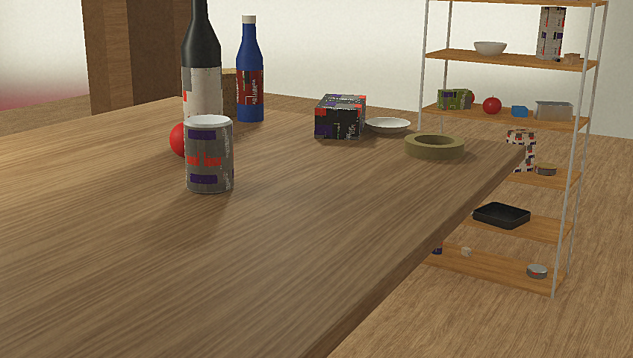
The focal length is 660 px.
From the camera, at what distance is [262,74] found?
56.91 inches

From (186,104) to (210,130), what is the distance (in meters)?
0.31

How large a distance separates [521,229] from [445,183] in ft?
5.78

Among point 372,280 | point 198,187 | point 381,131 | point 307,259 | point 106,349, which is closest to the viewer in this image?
point 106,349

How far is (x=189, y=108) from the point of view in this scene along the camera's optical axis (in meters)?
1.25

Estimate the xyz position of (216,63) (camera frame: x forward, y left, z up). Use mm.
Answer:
(1232, 187, 218)

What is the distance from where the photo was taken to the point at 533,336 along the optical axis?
237.0cm

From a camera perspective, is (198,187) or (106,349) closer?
(106,349)

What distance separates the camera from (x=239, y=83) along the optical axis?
56.69 inches

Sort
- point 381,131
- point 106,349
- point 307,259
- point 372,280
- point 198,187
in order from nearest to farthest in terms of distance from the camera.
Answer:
point 106,349, point 372,280, point 307,259, point 198,187, point 381,131

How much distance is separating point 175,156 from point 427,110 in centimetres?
171.9

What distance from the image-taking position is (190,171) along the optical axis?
3.255 feet

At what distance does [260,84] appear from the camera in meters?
1.45

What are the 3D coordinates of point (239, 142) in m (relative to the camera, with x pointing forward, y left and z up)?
(1.292, 0.151, 0.071)

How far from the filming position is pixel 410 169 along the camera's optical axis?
1139mm

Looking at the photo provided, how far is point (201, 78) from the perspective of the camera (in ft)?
4.01

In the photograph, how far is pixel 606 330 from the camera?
2422 millimetres

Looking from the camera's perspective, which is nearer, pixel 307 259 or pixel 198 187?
pixel 307 259

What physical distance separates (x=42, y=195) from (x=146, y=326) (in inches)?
17.40

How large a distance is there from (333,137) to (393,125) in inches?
6.57

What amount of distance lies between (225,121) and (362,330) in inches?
62.08

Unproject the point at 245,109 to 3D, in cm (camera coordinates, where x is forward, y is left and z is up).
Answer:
(145.0, 15.6, 15.4)
